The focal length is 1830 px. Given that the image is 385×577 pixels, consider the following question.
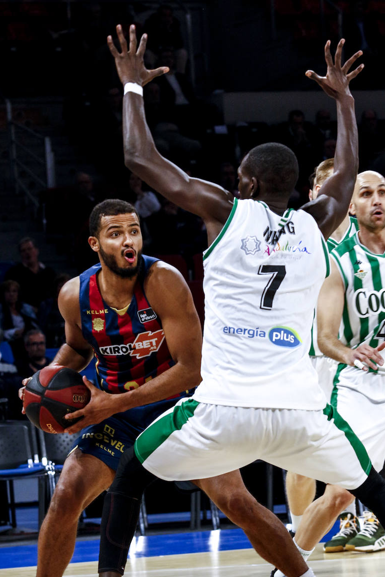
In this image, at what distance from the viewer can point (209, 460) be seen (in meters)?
6.17

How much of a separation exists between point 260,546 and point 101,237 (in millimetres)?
1557

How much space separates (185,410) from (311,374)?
46 cm

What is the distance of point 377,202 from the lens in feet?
30.8

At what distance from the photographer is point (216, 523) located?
48.7 ft

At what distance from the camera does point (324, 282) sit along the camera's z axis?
9434mm

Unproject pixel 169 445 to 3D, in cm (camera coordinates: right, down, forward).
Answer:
(-8, 53, 618)

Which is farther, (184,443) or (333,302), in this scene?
(333,302)

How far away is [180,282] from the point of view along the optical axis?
7605 mm

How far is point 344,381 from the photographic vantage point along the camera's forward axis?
9314mm

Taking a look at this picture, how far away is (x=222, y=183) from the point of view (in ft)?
79.3

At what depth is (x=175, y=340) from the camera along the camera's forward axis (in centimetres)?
746

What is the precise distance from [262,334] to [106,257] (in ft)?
5.31

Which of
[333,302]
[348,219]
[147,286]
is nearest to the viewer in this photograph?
[147,286]

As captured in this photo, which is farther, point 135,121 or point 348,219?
point 348,219

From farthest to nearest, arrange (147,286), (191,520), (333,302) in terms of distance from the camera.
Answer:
(191,520), (333,302), (147,286)

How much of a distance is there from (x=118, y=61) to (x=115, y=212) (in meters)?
1.26

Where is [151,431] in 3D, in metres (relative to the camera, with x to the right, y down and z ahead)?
(-0.14, 0.49, 6.34)

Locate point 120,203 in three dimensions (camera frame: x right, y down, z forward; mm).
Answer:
(-301, -356, 7677)

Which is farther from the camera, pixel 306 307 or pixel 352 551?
pixel 352 551

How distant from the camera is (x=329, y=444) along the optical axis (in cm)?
623

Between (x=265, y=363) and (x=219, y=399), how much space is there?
0.20 m

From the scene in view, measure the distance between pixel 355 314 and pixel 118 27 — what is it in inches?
140
